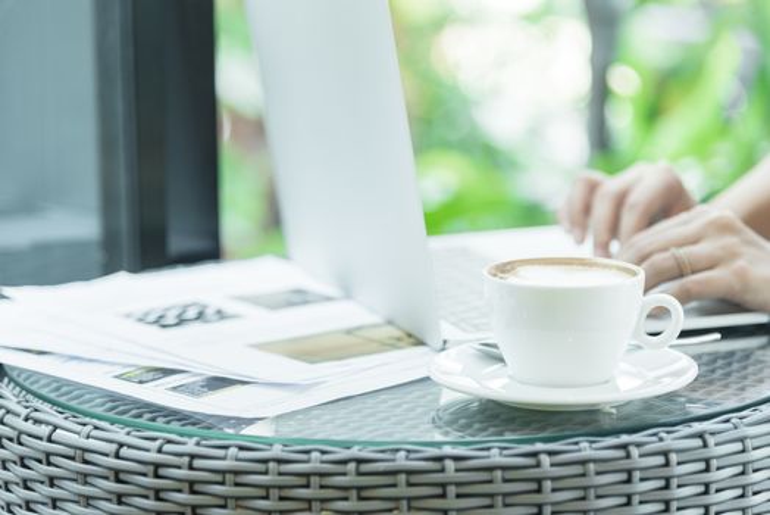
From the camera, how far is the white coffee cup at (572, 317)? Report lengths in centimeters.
104.8

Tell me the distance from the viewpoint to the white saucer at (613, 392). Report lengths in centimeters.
104.6

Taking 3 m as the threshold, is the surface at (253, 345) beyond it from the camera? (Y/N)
N

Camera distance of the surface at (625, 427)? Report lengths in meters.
1.029

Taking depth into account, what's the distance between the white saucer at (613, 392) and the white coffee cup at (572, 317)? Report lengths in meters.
0.048

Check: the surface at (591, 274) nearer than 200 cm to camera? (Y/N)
Y

